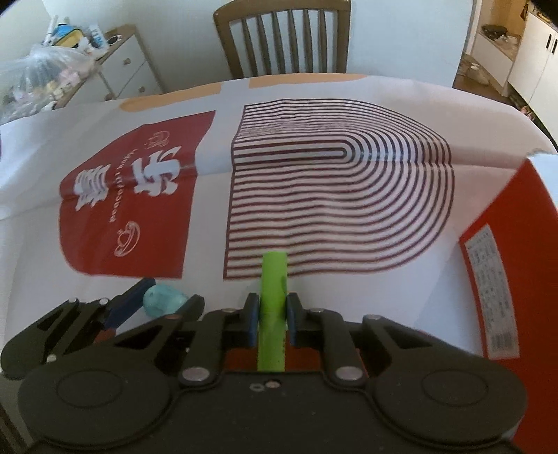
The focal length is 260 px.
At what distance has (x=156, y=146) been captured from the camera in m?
0.267

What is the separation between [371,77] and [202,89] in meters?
0.243

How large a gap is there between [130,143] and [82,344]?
26.0 cm

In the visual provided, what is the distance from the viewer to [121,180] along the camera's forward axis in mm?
252

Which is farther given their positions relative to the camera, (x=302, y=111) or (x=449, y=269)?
(x=302, y=111)

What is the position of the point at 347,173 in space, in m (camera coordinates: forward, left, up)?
(0.220, -0.066, 0.058)

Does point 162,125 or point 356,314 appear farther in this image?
point 162,125

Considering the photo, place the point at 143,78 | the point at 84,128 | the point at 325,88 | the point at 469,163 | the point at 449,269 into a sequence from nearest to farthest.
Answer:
the point at 449,269 < the point at 469,163 < the point at 325,88 < the point at 84,128 < the point at 143,78

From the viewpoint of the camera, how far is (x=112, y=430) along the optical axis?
3.3cm

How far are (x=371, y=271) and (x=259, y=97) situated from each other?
249 mm

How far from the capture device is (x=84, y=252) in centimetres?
22.9

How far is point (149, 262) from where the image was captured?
213mm

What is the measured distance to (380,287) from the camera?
0.178 m

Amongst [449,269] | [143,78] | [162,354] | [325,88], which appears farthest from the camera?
[143,78]

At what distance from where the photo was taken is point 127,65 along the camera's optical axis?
0.650 meters

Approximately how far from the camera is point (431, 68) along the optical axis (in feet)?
2.553

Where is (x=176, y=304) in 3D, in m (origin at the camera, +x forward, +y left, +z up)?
(0.171, 0.069, -0.046)

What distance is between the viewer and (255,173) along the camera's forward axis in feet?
0.764

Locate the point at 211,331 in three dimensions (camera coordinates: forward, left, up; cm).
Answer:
(8.1, 2.0, -3.0)

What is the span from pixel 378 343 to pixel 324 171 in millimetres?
178

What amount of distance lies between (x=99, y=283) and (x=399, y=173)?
0.304m

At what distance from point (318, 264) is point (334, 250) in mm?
17

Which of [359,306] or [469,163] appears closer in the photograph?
[359,306]
